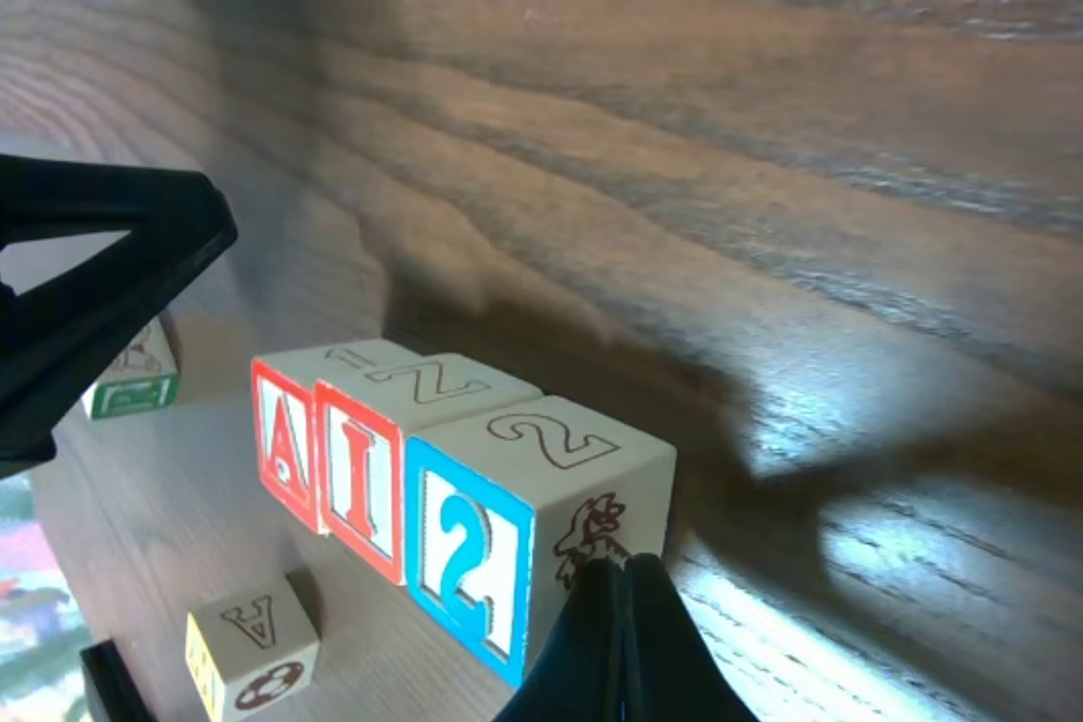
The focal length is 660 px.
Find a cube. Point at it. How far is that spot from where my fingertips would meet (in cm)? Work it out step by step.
Where the fingertips would meet: at (612, 607), depth ≈ 9.5 cm
Cube: at (541, 480), depth ≈ 8.9 cm
Forward = object depth - fingertip depth = 8.9 - 9.5 = -0.6 cm
Right of the fingertips ≈ -0.9 cm
Down from the fingertips ≈ -1.9 cm
Straight-line distance = √(forward² + right² + down²) = √((-0.6)² + (-0.9)² + (-1.9)²) = 2.2 cm
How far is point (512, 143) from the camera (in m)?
0.12
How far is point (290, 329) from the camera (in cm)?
19.5
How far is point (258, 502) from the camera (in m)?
0.24
